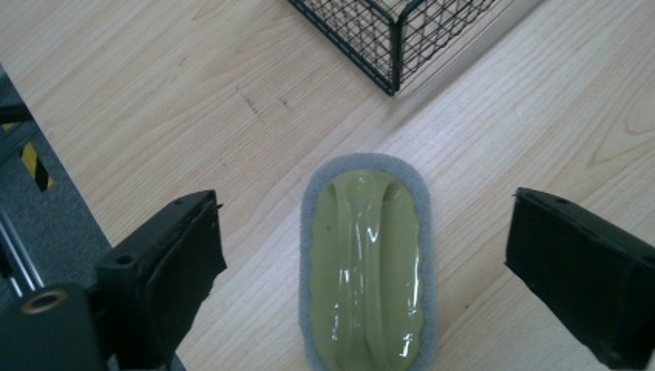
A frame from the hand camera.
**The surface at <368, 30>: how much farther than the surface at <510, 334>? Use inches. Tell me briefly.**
Estimated 1.9 in.

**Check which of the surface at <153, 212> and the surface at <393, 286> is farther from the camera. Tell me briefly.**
It would be the surface at <153, 212>.

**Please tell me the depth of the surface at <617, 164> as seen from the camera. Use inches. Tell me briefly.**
About 7.8 in.

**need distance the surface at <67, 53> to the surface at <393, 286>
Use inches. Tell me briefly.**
Roughly 13.7 in.

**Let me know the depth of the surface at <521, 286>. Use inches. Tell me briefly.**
It's about 7.7 in away.

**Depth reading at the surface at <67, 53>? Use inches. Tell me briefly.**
Maybe 12.0 in.

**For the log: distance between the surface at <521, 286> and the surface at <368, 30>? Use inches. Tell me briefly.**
roughly 7.7 in

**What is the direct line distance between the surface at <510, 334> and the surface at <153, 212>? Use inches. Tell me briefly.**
Approximately 9.9 in.

